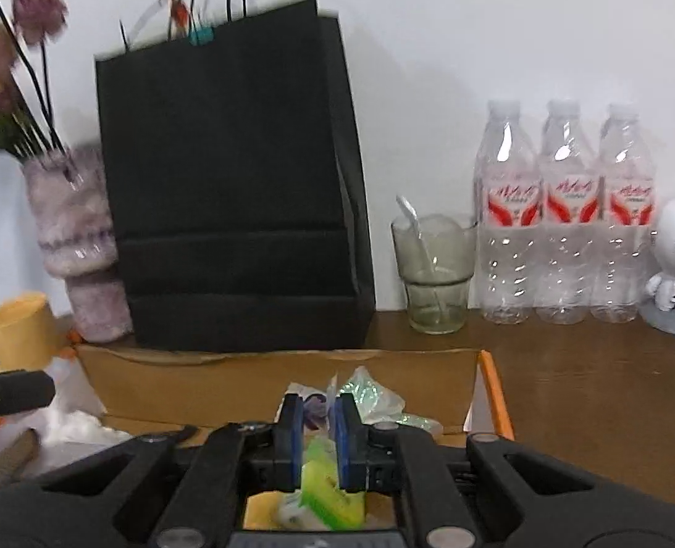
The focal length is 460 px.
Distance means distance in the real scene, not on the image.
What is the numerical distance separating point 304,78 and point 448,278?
0.228 metres

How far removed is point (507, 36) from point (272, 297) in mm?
355

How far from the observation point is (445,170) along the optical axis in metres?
0.470

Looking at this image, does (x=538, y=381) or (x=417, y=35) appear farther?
(x=417, y=35)

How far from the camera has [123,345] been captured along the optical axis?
19.75 inches

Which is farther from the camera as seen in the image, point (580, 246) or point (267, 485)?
point (580, 246)

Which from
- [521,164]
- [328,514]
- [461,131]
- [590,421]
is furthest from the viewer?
[461,131]

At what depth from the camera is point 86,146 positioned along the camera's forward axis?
1.450 ft

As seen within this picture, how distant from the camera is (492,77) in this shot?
0.421 m

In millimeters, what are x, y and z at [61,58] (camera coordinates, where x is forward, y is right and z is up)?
(501, -376, 304)

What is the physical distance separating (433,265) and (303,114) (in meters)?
0.187

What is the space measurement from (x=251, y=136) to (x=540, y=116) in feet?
0.948

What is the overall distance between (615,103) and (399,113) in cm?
22.7

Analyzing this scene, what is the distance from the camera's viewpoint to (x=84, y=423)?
11.60 inches

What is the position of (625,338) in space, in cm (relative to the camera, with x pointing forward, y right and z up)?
(39.8, 29.4, -6.2)

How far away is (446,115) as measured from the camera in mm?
448

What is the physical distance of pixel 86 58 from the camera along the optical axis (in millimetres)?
496

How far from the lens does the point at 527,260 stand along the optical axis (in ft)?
1.418

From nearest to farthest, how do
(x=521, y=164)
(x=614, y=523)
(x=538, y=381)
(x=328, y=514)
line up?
(x=614, y=523) → (x=328, y=514) → (x=538, y=381) → (x=521, y=164)

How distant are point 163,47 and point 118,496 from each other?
1.401ft

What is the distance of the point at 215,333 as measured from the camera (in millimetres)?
457

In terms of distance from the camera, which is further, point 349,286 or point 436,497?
point 349,286

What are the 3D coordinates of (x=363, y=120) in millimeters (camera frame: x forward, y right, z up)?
(466, 28, 162)
